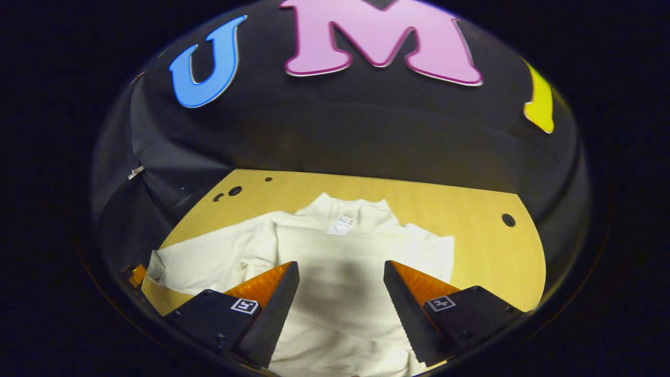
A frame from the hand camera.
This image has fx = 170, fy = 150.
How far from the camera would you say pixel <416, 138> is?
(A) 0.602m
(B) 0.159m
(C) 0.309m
(C) 0.309m
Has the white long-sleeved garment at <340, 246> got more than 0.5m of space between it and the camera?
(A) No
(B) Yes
(A) No
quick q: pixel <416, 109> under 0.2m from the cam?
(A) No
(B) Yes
(A) No
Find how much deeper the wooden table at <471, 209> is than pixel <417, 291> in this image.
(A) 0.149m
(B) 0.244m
(B) 0.244m
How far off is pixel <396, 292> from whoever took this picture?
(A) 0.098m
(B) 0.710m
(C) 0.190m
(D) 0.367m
(A) 0.098m
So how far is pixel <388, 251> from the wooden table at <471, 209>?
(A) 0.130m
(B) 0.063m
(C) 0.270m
(C) 0.270m
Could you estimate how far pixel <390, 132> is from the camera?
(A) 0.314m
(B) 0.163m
(A) 0.314m
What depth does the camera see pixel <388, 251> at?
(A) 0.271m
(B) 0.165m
(A) 0.271m
